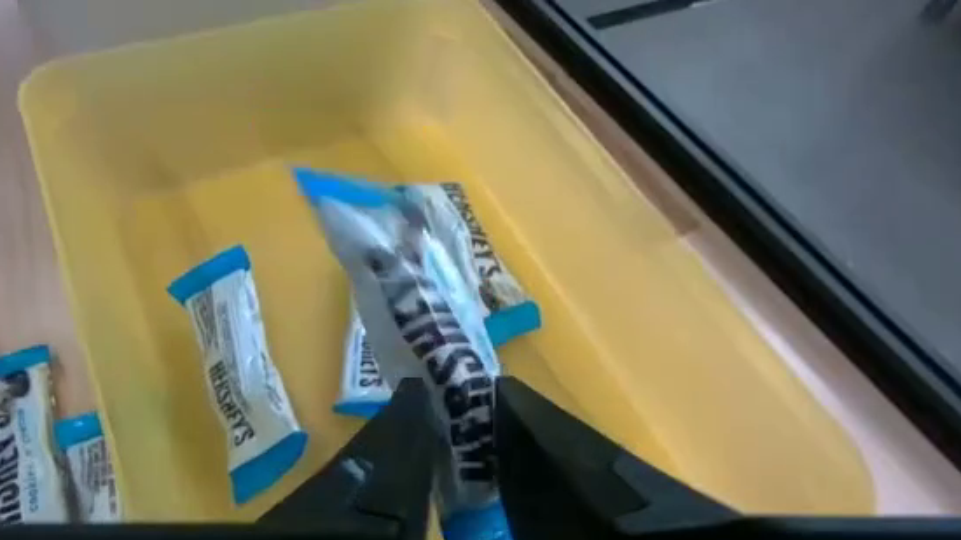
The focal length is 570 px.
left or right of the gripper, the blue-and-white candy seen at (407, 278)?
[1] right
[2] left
2
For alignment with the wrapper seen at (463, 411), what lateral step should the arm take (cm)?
0.2 cm left
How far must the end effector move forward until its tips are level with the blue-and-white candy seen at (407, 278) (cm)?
2.3 cm
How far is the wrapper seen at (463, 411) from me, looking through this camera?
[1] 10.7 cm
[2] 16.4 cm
1
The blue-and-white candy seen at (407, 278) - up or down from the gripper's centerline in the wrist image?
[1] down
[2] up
2
